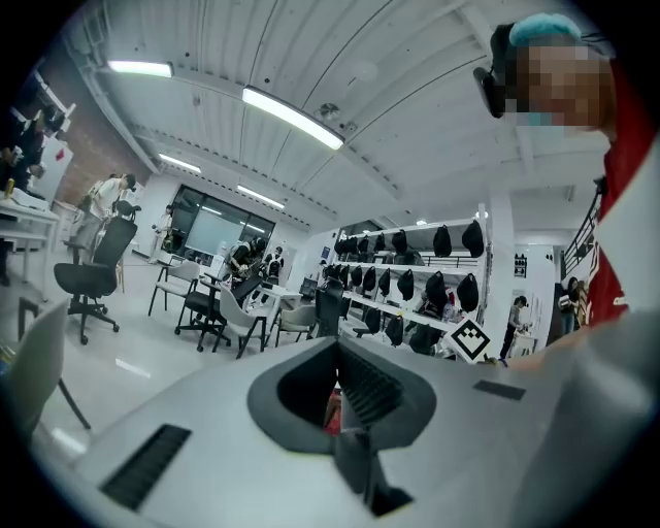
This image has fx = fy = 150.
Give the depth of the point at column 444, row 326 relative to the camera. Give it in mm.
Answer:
approximately 948mm
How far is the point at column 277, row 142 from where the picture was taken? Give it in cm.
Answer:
approximately 204.0cm
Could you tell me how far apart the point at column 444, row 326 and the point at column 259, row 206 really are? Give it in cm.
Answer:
approximately 495.8cm
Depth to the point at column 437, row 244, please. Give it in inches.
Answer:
approximately 45.3in
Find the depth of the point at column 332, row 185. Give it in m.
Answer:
approximately 2.865m
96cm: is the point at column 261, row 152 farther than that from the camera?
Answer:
yes
